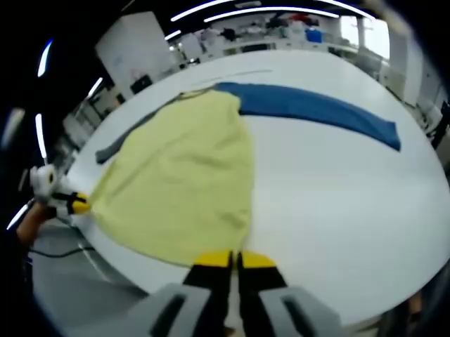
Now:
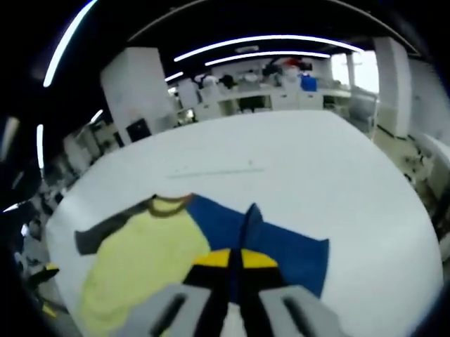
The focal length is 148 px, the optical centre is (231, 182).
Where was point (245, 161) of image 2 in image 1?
[255, 68]
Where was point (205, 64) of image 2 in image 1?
[204, 20]
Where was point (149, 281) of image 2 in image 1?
[181, 127]
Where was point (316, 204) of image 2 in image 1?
[311, 81]
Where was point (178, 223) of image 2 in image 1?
[207, 95]
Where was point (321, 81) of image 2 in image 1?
[328, 37]
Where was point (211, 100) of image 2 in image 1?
[215, 49]
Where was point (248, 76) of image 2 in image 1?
[251, 29]
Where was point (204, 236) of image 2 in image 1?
[230, 93]
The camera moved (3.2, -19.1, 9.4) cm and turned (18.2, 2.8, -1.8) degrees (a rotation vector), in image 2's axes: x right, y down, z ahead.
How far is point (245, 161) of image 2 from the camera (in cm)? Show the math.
Match in image 1: (255, 68)
Lens distortion: too large to triangulate
Depth ≈ 40.8 cm
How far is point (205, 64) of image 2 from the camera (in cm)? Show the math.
Match in image 1: (204, 20)
Lens distortion: too large to triangulate
Depth ≈ 445.5 cm
